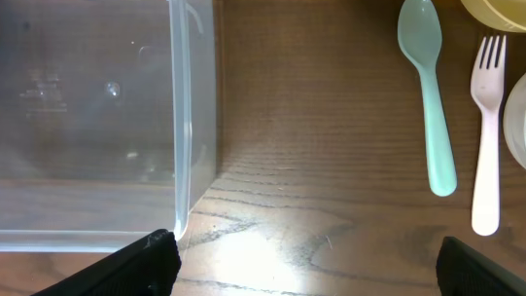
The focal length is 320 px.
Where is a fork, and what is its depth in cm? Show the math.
Pixel: (488, 70)
Edge pixels: (481, 235), (489, 38)
Size in pixels = √((489 − 481)² + (235 − 38)²) = 197 px
Physical size ≈ 16.0 cm
Distance = focal length × physical size / size in pixels = 320 × 16.0 / 197 = 26.0 cm
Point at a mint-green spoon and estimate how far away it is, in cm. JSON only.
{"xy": [419, 34], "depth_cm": 24.0}
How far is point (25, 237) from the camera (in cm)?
27.9
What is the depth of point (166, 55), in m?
0.26
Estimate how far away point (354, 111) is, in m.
0.26
